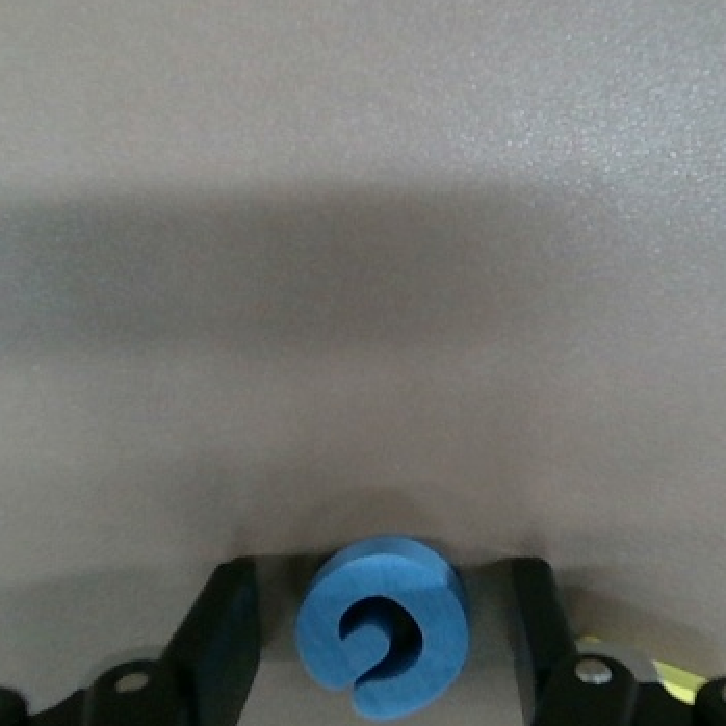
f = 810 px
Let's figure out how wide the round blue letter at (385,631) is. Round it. 3cm.
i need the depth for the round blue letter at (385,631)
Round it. 15cm.
